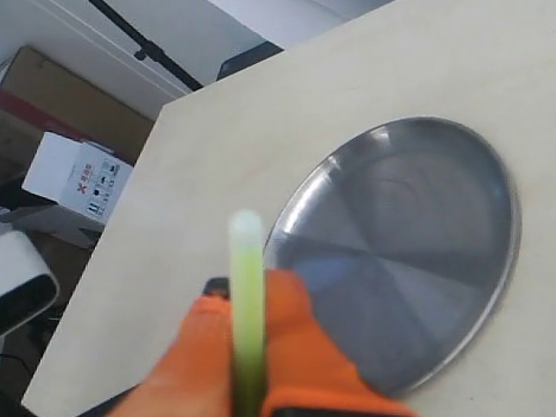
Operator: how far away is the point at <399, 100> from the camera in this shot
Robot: Approximately 55.8 centimetres.
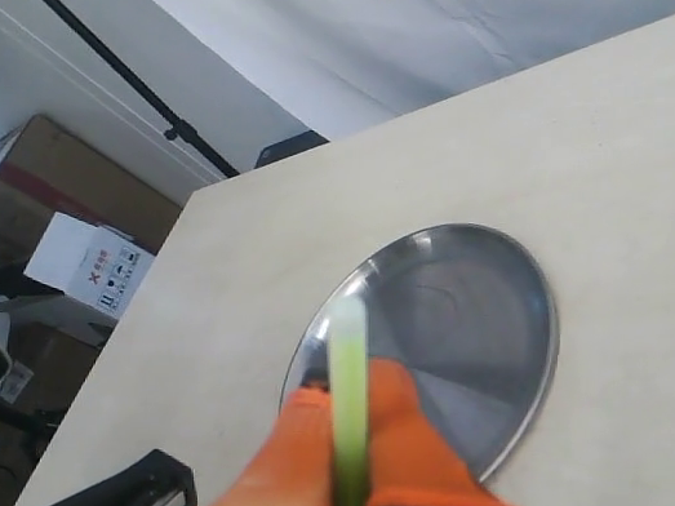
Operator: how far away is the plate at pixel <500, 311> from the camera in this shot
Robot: Approximately 44.7 centimetres.
